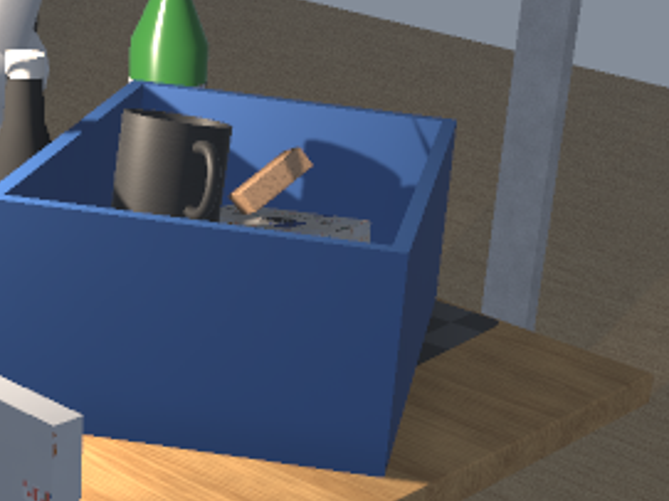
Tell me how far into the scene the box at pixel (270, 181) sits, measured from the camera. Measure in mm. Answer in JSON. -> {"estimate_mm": 1384}
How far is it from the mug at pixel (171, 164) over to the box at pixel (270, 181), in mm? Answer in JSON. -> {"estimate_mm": 157}
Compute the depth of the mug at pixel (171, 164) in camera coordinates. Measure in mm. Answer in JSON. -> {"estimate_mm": 1244}
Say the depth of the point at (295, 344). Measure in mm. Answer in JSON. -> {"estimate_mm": 1130}
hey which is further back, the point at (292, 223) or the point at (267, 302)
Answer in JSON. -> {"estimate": "point at (292, 223)"}
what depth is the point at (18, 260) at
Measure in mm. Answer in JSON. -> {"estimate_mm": 1143}
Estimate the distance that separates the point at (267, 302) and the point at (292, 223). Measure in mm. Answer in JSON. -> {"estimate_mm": 273}
